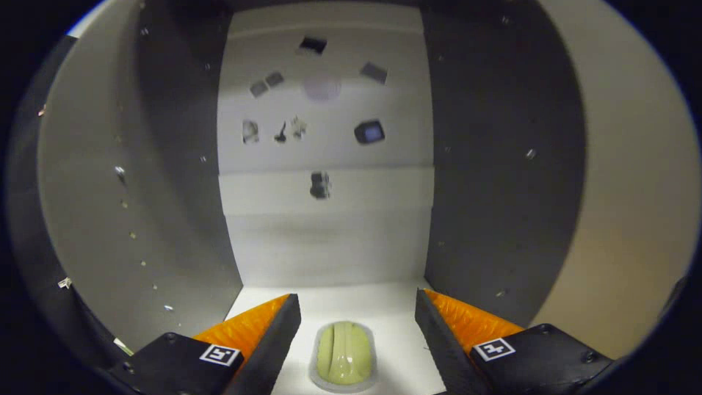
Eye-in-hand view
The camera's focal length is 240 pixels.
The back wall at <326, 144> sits 337 mm from the camera.
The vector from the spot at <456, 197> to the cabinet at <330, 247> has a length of 199 mm.
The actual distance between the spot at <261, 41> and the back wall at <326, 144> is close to 235 mm.
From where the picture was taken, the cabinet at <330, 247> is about 356 mm away.
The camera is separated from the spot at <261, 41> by 290 mm.
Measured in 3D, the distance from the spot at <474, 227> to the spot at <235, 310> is 359 mm.
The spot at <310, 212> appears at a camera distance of 341 mm.
